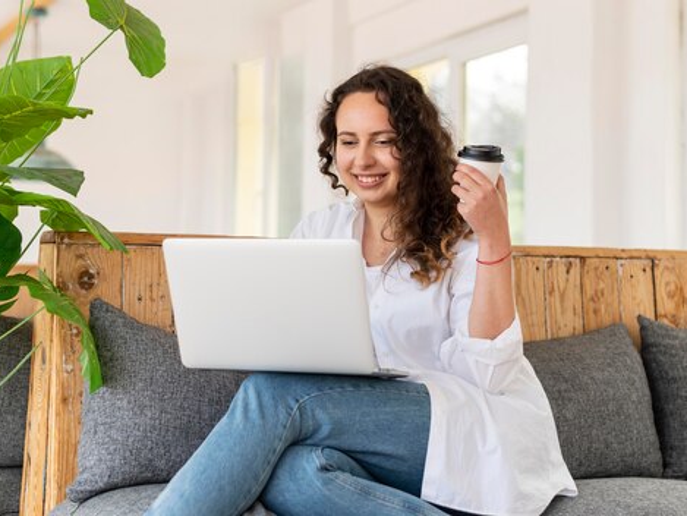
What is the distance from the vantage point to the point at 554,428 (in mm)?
1821

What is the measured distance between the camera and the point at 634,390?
230 centimetres

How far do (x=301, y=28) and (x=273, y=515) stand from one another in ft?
17.4

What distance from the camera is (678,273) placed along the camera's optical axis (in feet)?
8.62

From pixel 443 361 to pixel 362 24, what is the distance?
4.50m

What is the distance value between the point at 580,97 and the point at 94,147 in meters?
4.61

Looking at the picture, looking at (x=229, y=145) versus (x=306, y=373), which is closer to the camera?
(x=306, y=373)

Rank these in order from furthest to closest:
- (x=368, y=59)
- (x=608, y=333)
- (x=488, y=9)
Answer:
(x=368, y=59), (x=488, y=9), (x=608, y=333)

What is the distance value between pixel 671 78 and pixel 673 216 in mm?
544

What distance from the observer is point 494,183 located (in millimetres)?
1683

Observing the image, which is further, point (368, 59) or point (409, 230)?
point (368, 59)

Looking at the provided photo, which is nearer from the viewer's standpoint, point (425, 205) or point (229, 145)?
point (425, 205)

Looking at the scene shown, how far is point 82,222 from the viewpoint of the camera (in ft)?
5.84

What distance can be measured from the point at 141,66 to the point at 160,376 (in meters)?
0.59

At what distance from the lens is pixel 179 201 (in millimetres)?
8031

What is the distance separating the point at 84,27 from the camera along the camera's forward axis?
721 cm

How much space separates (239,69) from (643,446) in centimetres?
568

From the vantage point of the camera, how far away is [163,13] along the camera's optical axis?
6649 millimetres

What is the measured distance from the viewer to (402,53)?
573cm

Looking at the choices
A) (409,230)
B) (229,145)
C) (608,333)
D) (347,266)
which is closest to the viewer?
(347,266)

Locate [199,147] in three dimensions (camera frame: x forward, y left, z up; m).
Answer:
(7.93, 1.11, 0.85)

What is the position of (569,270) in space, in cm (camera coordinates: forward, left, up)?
(245, -54, -3)

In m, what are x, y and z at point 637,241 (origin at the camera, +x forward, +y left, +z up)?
(4.14, -1.18, 0.07)
